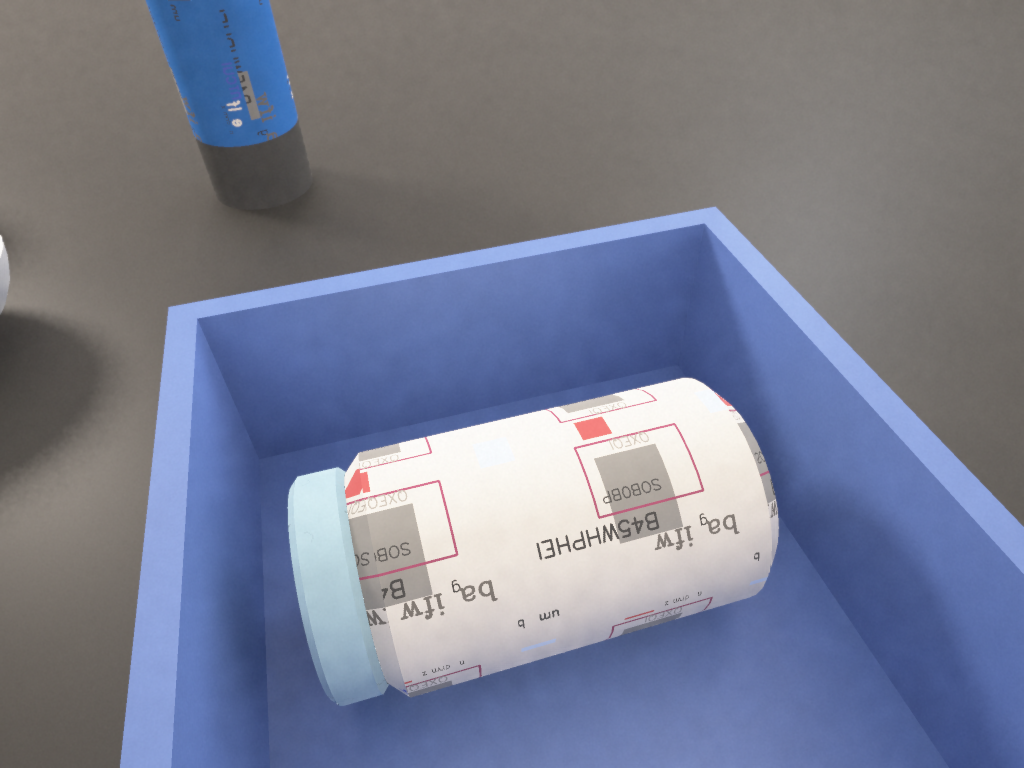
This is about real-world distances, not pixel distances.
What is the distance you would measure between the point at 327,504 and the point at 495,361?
11.3 cm

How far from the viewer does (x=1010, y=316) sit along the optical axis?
33.3cm

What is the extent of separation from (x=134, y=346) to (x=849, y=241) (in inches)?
14.64

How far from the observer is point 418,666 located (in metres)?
0.17

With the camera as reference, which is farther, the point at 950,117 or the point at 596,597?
the point at 950,117

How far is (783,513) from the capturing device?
25.0 centimetres

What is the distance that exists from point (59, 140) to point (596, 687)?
1.711 feet

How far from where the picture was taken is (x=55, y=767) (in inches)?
7.95

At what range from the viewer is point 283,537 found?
0.827 ft

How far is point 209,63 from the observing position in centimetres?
36.2

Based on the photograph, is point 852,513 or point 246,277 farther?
point 246,277

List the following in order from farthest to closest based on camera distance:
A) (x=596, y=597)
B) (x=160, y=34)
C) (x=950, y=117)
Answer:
(x=950, y=117) > (x=160, y=34) > (x=596, y=597)

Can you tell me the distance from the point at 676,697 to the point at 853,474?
8.4cm

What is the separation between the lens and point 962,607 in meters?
0.17

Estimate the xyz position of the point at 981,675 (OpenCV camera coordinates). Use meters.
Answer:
(0.117, 0.072, 0.174)

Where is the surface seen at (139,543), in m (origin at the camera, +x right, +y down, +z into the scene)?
(-0.136, 0.058, 0.255)

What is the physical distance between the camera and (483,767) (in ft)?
0.64
